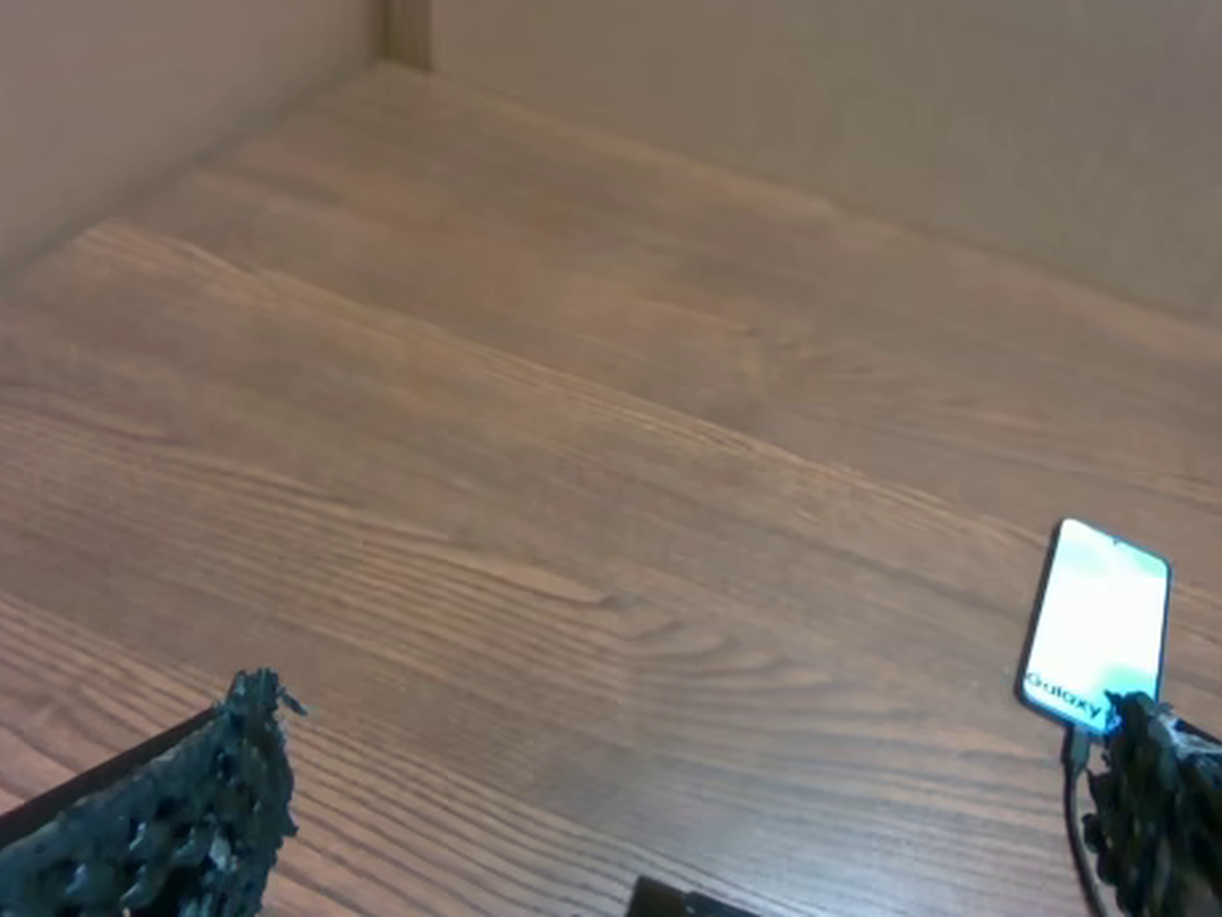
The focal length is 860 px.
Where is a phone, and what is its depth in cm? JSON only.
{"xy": [1101, 621], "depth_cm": 52.4}
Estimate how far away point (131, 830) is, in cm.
7.1
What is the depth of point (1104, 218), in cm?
80.8
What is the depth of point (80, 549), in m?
0.437
